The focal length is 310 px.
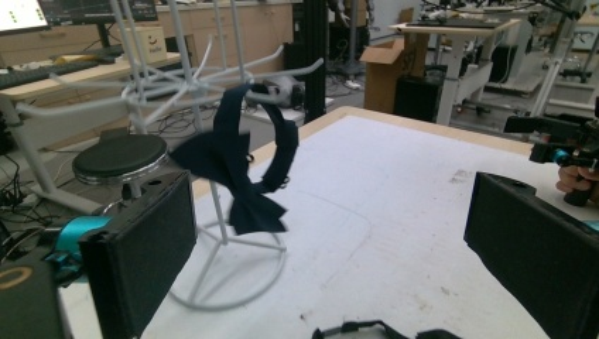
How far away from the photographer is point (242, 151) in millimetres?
207

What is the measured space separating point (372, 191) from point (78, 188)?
5.791ft

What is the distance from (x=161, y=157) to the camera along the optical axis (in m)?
1.103

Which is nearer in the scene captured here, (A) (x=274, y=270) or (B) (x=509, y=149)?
(A) (x=274, y=270)

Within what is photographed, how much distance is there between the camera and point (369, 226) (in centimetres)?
39.4

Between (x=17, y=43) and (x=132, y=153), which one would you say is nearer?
(x=132, y=153)

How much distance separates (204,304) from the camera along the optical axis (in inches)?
11.72

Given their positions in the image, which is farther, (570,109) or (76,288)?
(570,109)

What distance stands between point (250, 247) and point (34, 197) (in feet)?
5.778

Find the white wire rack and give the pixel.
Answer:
(205, 78)

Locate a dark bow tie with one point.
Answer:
(236, 170)

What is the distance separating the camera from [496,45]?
2.831 metres

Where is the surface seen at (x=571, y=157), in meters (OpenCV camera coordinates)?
(0.305, -0.013, 0.341)

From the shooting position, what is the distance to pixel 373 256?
1.151ft

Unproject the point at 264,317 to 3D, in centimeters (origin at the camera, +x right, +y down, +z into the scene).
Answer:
(-3.3, 14.0, 28.9)

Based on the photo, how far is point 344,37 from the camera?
11.784ft

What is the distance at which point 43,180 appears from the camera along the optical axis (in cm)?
150.6

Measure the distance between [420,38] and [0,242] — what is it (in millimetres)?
2697

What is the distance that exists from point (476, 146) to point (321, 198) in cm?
34.3
